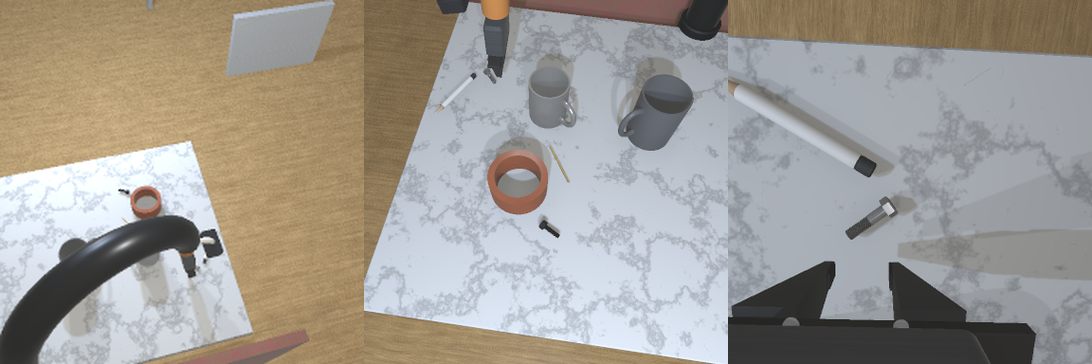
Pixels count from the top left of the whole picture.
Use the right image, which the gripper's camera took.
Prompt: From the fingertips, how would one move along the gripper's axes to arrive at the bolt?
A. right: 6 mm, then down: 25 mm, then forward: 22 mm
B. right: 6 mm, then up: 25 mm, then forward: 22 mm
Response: B

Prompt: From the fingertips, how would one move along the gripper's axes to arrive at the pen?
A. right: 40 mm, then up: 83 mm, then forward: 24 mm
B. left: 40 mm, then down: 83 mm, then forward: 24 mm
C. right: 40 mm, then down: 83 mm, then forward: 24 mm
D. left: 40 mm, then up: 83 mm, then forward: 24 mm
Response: D

